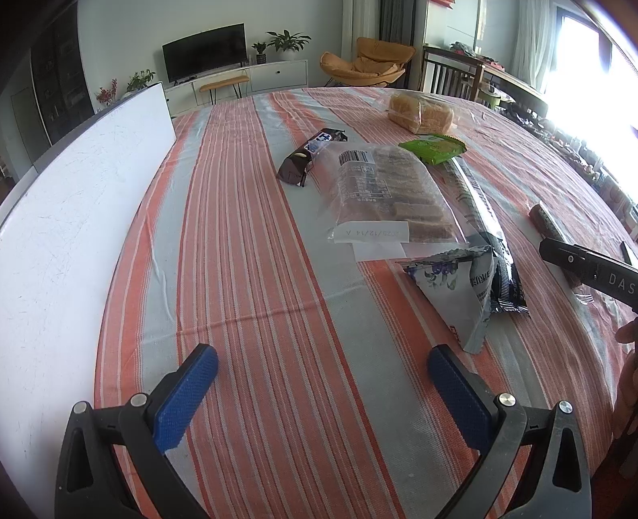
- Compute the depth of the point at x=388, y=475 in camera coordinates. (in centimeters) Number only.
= 7.3
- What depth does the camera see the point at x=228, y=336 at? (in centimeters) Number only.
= 11.7
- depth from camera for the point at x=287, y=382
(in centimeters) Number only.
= 10.3
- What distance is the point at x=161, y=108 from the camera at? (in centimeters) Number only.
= 23.9
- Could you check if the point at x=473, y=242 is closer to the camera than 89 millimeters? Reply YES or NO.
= NO.
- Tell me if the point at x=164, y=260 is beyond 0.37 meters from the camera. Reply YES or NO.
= NO.
